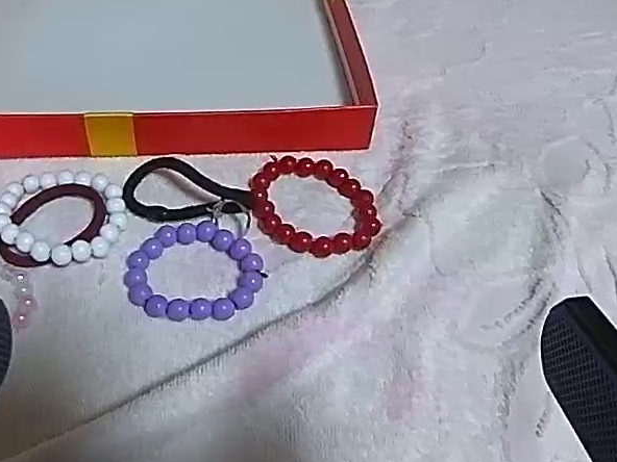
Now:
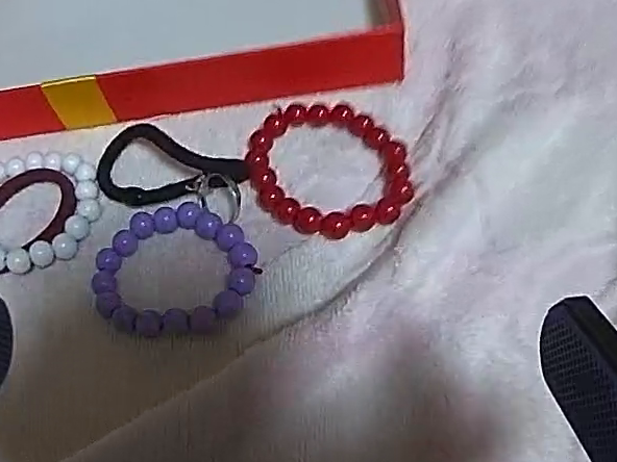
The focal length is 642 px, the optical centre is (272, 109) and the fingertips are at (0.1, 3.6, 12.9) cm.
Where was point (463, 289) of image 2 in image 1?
[417, 298]
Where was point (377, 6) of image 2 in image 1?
[348, 88]
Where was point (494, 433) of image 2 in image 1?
[444, 399]
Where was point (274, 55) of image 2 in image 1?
[277, 116]
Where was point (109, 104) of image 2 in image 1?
[135, 139]
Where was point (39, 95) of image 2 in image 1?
[78, 122]
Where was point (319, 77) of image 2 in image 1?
[306, 138]
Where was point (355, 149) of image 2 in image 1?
[332, 195]
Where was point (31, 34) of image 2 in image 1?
[45, 69]
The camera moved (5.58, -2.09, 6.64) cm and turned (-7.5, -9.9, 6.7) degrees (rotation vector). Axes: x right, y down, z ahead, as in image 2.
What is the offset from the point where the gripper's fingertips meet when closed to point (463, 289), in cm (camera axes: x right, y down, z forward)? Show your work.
Match in image 1: (417, 298)
Lens distortion: significant, but it mostly cancels in the depth
Corrected for the turn = (417, 298) rotated by (7.5, 9.9, -6.7) degrees = (551, 193)
Parallax in y = 193 - 289 = -96 px
Pixels from centre = 193 - 109 = 84 px
Depth = (focal length * move down - pixels from centre * move ahead) / parallax = (642 * (-2.09) - 84 * 6.64) / (-96) = (-1341.78 - 557.76) / (-96) = -1899.54 / (-96) = 19.8 cm
Right of the camera ~ 6.3 cm
Down from the camera ~ 5.9 cm
Offset = (right, down, depth) - fingertips = (6.3, 5.9, 19.8) - (0.1, 3.6, 12.9) = (6.2, 2.3, 6.9) cm
Is that point where the fingertips would close? no
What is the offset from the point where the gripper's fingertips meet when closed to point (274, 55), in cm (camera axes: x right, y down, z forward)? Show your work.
Match in image 1: (277, 116)
Lens distortion: small
Corrected for the turn = (277, 116) rotated by (7.5, 9.9, -6.7) degrees = (385, 24)
Parallax in x = 385 - 274 = 111 px
Pixels from centre = 385 - 272 = 113 px
Depth = (focal length * move right - pixels from centre * move ahead) / parallax = (642 * 5.58 - 113 * 6.64) / 111 = (3582.36 - 750.32) / 111 = 2832.04 / 111 = 25.5 cm
Right of the camera = (x - centre x) * depth / focal length = (274 - 272) * 25.5 / 642 = 0.1 cm
Down from the camera = (y - centre y) * depth / focal length = (55 - 109) * 25.5 / 642 = -2.1 cm
Offset = (right, down, depth) - fingertips = (0.1, -2.1, 25.5) - (0.1, 3.6, 12.9) = (0.0, -5.7, 12.6) cm
Is that point where the fingertips would close? no
